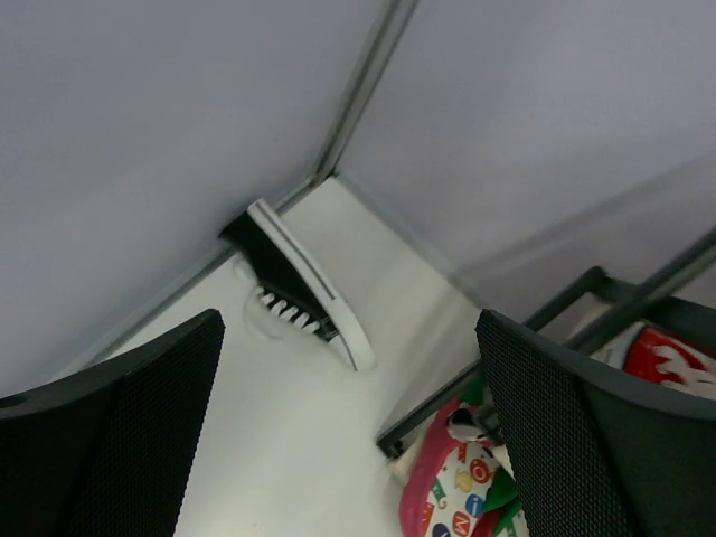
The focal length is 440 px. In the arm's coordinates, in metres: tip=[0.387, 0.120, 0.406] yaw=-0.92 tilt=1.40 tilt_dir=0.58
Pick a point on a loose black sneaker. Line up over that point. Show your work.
Loose black sneaker: pixel (297, 285)
Spot straight below the gripper: (227, 456)
Offset right in the picture ≈ 0.050 m
Offset up in the picture ≈ 0.181 m
Picture right, in the arm's axes = (cos(yaw), sin(yaw)) = (cos(-0.92), sin(-0.92)) = (0.606, -0.796)
Picture up, in the arm's axes = (-sin(yaw), cos(yaw)) = (0.796, 0.606)
Move = offset right × picture right + offset up × picture up = 0.050 × (0.606, -0.796) + 0.181 × (0.796, 0.606) = (0.174, 0.070) m
New position = tip + move = (0.387, 0.120) + (0.174, 0.070) = (0.561, 0.190) m
Distance to move = √(0.174² + 0.070²) = 0.188 m
Lined up before moving (within 0.02 m)? 0.188 ≥ 0.02, so no
